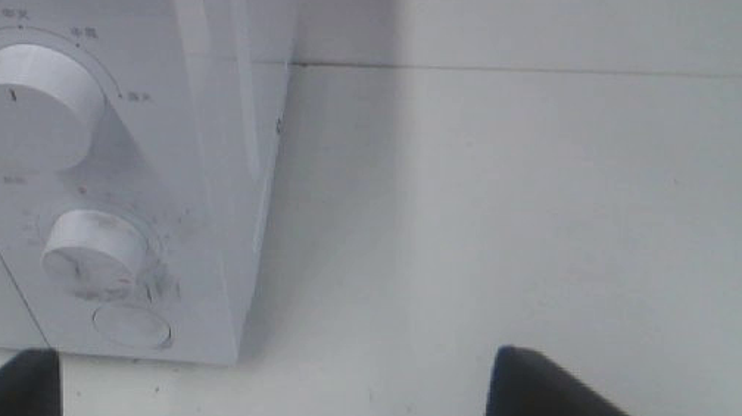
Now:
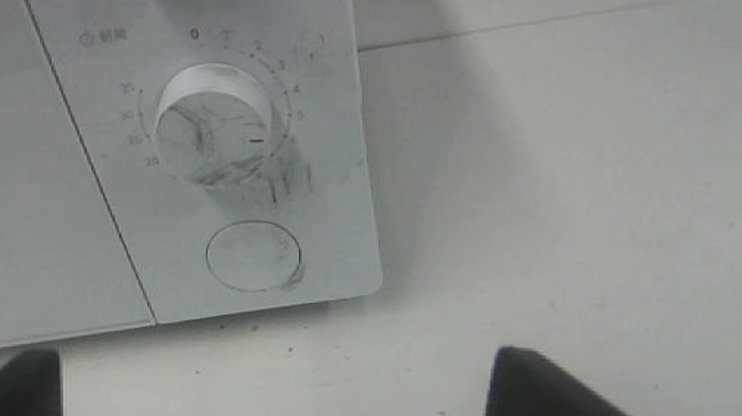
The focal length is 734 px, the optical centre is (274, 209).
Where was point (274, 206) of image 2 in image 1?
[149, 301]
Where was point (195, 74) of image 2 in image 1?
[79, 221]
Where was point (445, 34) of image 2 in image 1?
[389, 64]
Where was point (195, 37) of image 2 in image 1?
[82, 192]
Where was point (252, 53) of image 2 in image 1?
[130, 211]
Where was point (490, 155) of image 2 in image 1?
[380, 222]
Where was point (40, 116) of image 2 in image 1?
out of view
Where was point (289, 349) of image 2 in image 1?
[158, 388]
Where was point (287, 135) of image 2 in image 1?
[160, 262]
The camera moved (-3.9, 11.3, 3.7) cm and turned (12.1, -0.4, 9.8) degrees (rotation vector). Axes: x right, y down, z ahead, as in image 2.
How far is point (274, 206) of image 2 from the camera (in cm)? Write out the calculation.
Same point in image 1: (149, 301)
Lens distortion: small
Corrected for the turn = (149, 301) rotated by (-12.1, 0.4, -9.8) degrees = (180, 485)
Shift in y = 485 − 206 = 279 px
Pixels from centre = 485 − 209 = 276 px
Depth = (focal length × move down − pixels from centre × move ahead) ÷ shift = (734 × 11.3 − 276 × 3.7) ÷ 279 = (8294.2 − 1021.2) ÷ 279 = 7273 ÷ 279 = 26.1 cm
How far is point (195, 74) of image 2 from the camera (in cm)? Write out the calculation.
Same point in image 1: (79, 221)
Lens distortion: small
Corrected for the turn = (79, 221) rotated by (-12.1, 0.4, -9.8) degrees = (97, 412)
Shift in y = 412 − 74 = 338 px
Pixels from centre = 412 − 209 = 203 px
Depth = (focal length × move down − pixels from centre × move ahead) ÷ shift = (734 × 11.3 − 203 × 3.7) ÷ 338 = (8294.2 − 751.1) ÷ 338 = 7543.1 ÷ 338 = 22.3 cm
